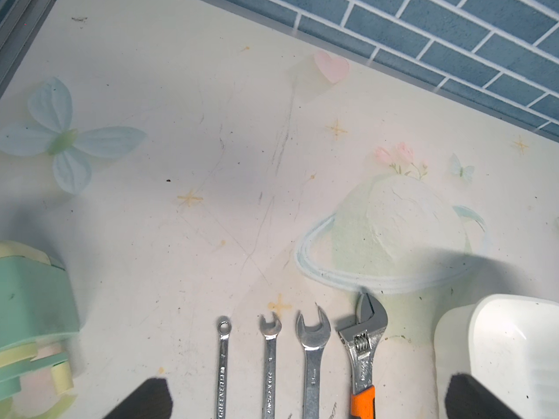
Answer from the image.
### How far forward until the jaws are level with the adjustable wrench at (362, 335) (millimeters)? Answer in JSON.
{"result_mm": 152}

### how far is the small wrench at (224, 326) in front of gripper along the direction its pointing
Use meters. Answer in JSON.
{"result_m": 0.138}

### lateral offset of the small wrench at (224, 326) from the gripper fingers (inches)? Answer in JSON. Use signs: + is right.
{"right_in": -3.0}

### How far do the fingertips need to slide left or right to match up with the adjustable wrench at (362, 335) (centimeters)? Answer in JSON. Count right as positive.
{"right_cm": 5.5}

